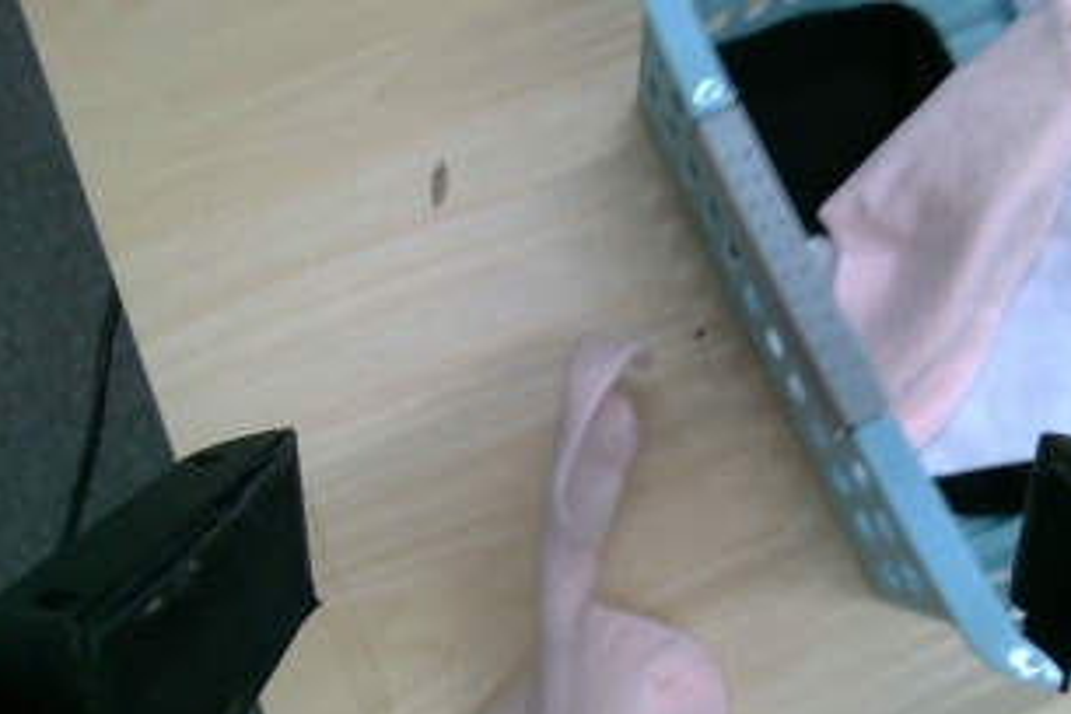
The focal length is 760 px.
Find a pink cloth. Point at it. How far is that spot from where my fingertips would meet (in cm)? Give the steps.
Where the fingertips would meet: pixel (659, 470), depth ≈ 11.4 cm
Pink cloth: pixel (936, 218), depth ≈ 22.0 cm
Ahead = object depth - fingertip depth = 22.0 - 11.4 = 10.6 cm
Right of the fingertips ≈ 8.9 cm
Down from the fingertips ≈ -6.6 cm
Distance = sqrt(ahead^2 + right^2 + down^2) = sqrt(10.6^2 + 8.9^2 + (-6.6)^2) = 15.3 cm
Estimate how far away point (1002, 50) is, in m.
0.23
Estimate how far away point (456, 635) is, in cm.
23.6
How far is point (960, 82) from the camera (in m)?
0.23
